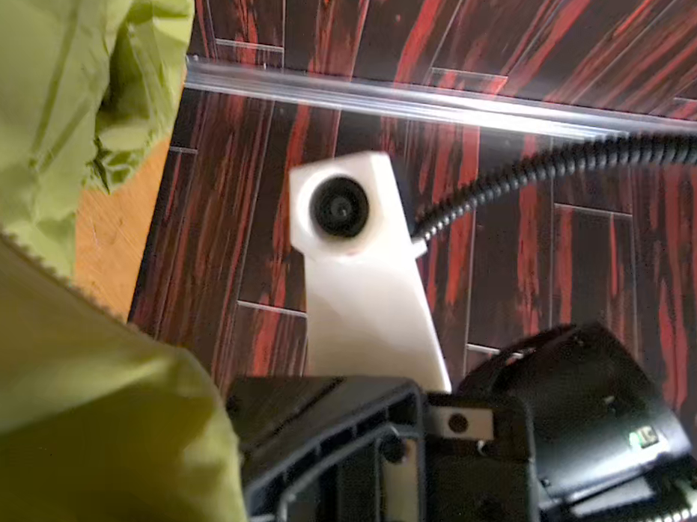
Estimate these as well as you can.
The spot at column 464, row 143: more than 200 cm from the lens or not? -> no
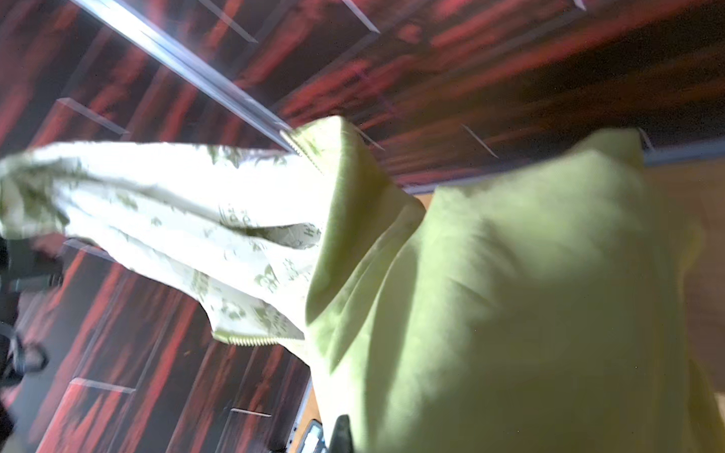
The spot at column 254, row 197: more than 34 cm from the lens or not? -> no
